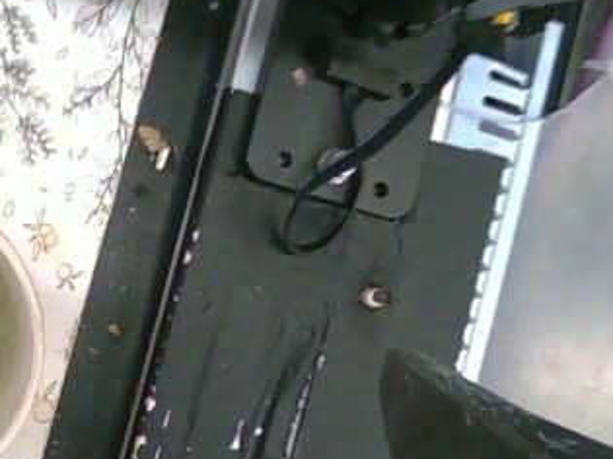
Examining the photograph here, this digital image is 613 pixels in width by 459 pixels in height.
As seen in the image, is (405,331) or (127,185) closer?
(127,185)

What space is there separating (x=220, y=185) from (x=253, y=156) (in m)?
0.017

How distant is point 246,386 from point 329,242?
0.210ft

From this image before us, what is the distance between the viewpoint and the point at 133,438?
306mm

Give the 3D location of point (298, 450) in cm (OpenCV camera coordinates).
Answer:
(-0.4, 8.5, 32.6)

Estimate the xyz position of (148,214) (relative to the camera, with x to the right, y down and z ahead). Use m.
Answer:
(-0.061, -0.006, 0.314)

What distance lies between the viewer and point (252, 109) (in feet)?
1.063

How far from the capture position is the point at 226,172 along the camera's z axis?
322mm

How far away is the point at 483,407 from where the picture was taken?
115 mm

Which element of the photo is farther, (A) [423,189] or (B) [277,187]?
(A) [423,189]

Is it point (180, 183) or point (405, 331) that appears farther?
point (405, 331)

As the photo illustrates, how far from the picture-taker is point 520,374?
1.186 feet

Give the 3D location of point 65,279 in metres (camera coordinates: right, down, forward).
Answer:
(-0.089, 0.018, 0.299)

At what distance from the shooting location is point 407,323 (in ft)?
1.123

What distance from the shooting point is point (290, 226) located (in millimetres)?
326

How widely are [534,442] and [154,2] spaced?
0.833 feet

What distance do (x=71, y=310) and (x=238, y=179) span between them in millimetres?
81

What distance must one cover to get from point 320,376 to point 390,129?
0.098 m

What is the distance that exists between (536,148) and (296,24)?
0.374 feet

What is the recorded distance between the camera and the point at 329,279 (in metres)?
0.332

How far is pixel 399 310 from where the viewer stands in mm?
341
